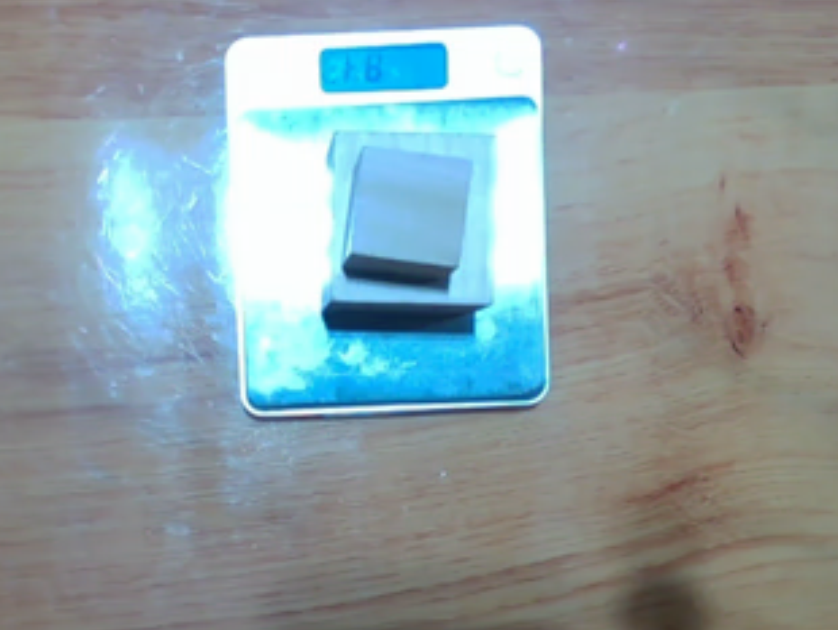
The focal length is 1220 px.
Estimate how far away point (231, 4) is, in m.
0.422
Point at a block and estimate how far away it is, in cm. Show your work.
Location: (406, 185)
Edge pixels: (349, 209), (462, 224)
Apparent size = sqrt((462 - 349)^2 + (224 - 209)^2) = 114 px
Real size: about 3.1 cm
Distance from the camera = focal length * real size / apparent size = 1220 * 3.1 / 114 = 33.2 cm
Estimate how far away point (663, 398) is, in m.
0.425
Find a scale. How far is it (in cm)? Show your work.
Location: (450, 79)
Edge pixels: (380, 32), (387, 411)
Apparent size = sqrt((387 - 380)^2 + (411 - 32)^2) = 379 px
Real size: about 12.7 cm
Distance from the camera = focal length * real size / apparent size = 1220 * 12.7 / 379 = 40.9 cm
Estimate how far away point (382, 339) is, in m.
0.412
